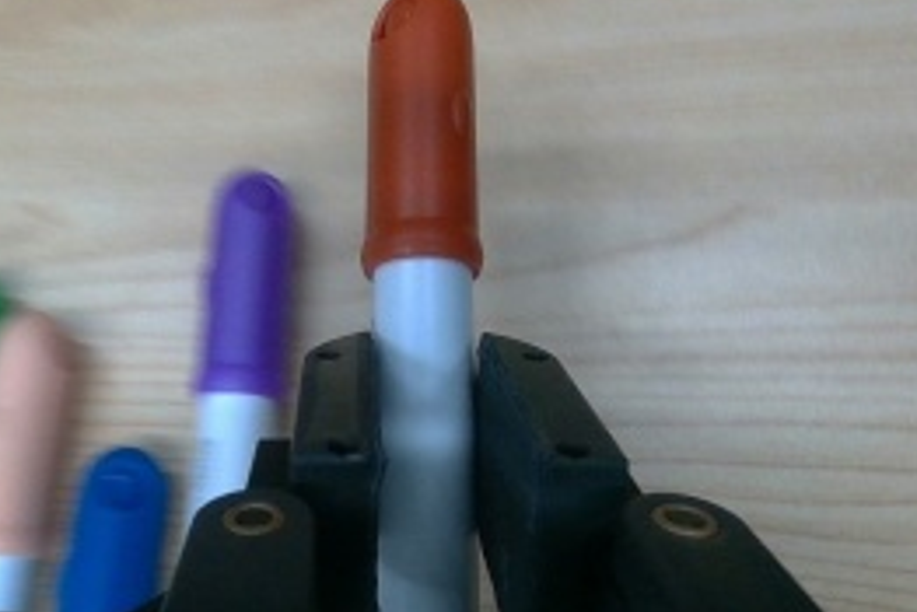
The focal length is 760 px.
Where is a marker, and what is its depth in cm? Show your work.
Position in the image: (243, 340)
Opposite edges: (203, 339), (283, 344)
Size in the image = sqrt((283 - 203)^2 + (344 - 339)^2) = 80 px
Real size ≈ 1.5 cm
Depth = focal length * real size / size in the image = 760 * 1.5 / 80 = 14.2 cm
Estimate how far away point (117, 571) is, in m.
0.13
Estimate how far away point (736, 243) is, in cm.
14.6
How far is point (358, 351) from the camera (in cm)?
10.3
